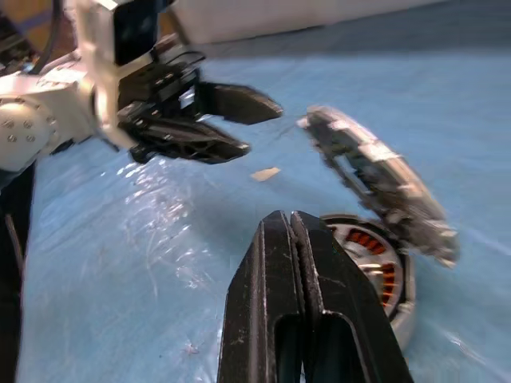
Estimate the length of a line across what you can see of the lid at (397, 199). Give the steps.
Physical size ≈ 8.7 cm
Edge pixels: (318, 107), (453, 263)
Size in pixels = √((453 − 318)² + (263 − 107)²) = 206 px
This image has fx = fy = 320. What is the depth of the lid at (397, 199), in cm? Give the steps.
Depth = focal length × physical size ÷ size in pixels = 320 × 8.7 ÷ 206 = 13.5 cm
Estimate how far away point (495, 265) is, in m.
0.173
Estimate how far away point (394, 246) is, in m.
0.165
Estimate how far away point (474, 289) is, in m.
0.167
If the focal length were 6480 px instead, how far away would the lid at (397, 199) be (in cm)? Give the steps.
Depth = focal length × physical size ÷ size in pixels = 6480 × 8.7 ÷ 206 = 273.7 cm
